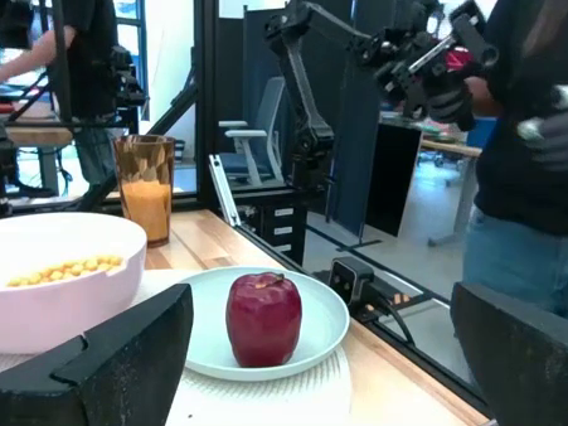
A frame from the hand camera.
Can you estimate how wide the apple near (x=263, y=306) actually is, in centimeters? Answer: It's about 6.1 cm across.
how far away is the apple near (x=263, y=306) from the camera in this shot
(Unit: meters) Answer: It's about 0.325 m away.
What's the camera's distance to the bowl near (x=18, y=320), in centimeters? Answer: Looks like 31.1 cm.
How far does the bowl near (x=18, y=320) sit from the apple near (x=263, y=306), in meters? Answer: My estimate is 0.189 m.
